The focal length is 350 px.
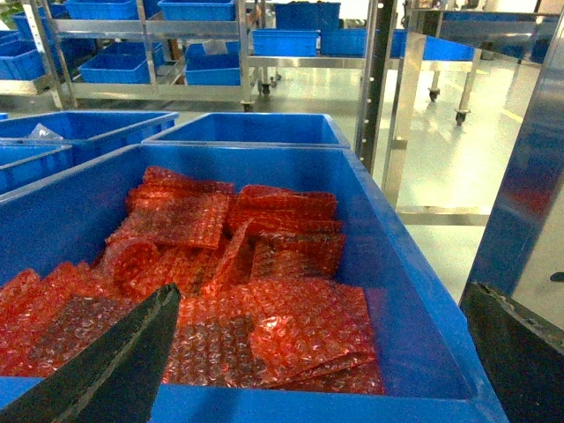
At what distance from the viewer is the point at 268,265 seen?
15.76 inches

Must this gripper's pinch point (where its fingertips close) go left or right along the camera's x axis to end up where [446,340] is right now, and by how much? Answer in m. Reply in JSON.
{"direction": "right", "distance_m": 0.062}

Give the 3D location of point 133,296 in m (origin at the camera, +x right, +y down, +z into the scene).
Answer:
(-0.137, 0.070, 0.315)

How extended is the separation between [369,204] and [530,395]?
0.26m

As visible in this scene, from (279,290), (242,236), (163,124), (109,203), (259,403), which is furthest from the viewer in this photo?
(163,124)

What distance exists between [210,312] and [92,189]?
0.26 m

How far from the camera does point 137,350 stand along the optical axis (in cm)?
7.7

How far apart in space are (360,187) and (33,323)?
1.007ft

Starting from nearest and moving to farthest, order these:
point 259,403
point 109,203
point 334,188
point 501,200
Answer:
point 259,403 → point 501,200 → point 109,203 → point 334,188

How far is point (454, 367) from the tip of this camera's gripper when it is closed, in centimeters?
8.5

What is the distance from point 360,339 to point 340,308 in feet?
0.11

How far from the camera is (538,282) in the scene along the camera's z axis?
22.2 cm

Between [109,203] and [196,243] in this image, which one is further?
[109,203]

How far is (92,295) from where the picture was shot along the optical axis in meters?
0.29

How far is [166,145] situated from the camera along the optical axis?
558mm

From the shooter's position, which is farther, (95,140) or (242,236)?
(95,140)

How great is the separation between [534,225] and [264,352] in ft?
0.61

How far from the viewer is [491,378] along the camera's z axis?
9.0 centimetres

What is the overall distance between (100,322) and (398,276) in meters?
0.22

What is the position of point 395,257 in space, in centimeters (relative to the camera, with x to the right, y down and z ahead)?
(7.1, 2.6, 23.5)

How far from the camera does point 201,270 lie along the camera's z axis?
1.259 ft

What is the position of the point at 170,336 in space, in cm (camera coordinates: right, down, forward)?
(-3.1, 3.1, 9.4)

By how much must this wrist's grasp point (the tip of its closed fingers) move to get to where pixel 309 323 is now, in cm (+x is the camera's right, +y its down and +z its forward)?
(0.7, 5.4, 15.8)

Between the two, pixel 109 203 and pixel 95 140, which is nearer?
pixel 109 203

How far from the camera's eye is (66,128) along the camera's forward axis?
1.01 meters

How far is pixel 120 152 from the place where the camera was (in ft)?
1.65

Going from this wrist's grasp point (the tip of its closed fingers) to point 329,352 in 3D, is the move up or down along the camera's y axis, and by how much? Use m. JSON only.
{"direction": "down", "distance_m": 0.068}
